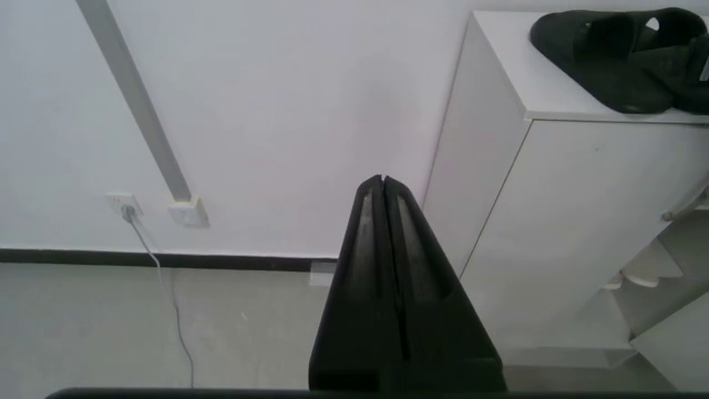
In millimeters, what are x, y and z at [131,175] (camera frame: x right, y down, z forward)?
(-413, -55, 674)

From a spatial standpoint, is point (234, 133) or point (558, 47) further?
point (234, 133)

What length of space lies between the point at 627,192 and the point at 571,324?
47.6 cm

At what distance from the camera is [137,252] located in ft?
2.797

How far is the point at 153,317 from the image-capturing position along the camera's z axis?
2.687ft

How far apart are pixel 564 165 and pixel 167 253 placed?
83.0cm

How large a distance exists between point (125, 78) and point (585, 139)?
1.921 feet

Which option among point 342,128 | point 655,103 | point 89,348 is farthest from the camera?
point 89,348

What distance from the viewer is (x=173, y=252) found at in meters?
0.854

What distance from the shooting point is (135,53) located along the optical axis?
1.662ft

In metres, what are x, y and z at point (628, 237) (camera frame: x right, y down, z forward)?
(0.333, 0.039, 0.429)

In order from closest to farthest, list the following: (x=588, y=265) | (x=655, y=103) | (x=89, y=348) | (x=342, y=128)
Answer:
(x=655, y=103), (x=588, y=265), (x=342, y=128), (x=89, y=348)

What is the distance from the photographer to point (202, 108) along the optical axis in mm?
568

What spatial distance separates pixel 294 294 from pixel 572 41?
73.5 centimetres

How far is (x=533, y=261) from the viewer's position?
46.4cm

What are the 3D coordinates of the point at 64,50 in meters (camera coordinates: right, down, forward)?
(-0.401, -0.217, 0.501)

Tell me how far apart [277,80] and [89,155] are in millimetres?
384

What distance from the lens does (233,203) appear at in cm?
73.0

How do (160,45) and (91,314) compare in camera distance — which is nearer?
(160,45)

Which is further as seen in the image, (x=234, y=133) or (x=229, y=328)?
(x=229, y=328)

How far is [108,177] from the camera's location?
0.679 meters

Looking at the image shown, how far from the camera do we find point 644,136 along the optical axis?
0.318 m

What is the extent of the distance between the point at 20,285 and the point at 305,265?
0.669 meters
